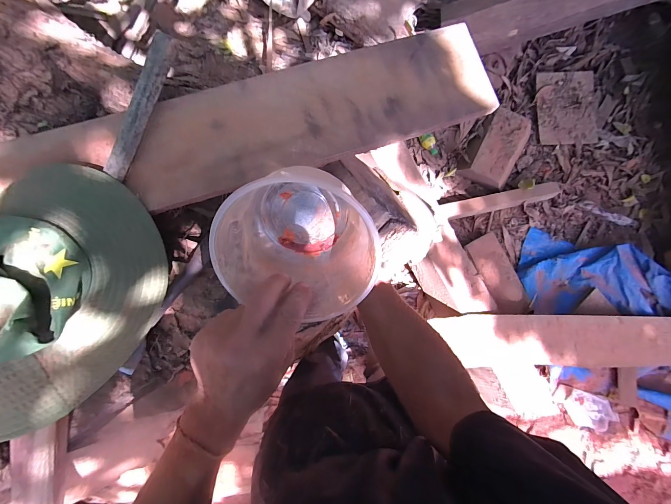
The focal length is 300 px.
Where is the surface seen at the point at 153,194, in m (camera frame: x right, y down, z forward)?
(-0.273, -0.086, 0.443)

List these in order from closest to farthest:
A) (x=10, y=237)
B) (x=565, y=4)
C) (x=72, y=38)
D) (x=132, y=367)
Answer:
(x=10, y=237), (x=132, y=367), (x=72, y=38), (x=565, y=4)

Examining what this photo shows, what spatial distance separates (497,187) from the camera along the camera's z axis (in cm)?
133.3

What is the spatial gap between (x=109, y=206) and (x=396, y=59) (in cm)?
50.9

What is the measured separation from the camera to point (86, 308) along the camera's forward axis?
37.3 centimetres

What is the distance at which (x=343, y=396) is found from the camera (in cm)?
50.4

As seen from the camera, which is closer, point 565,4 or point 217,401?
point 217,401

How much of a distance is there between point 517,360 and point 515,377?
9.6cm

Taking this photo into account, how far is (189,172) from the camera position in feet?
1.48

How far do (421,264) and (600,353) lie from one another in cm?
82.3

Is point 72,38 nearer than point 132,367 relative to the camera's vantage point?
No

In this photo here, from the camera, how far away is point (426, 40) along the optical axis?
0.52 meters

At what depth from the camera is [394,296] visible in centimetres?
38.6

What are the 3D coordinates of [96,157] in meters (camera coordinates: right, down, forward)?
(-0.361, -0.143, 0.448)

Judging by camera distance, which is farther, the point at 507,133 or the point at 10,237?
the point at 507,133

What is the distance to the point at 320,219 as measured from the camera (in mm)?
313

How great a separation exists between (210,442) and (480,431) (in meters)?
0.23

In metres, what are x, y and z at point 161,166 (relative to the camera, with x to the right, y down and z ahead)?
(-0.262, -0.129, 0.445)

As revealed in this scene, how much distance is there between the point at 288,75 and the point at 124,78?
0.31 m

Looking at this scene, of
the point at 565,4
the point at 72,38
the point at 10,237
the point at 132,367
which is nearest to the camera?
the point at 10,237

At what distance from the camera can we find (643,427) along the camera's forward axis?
1.25 m

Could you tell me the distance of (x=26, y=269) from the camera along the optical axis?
0.36 meters

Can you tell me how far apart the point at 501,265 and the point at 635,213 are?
74.6 cm
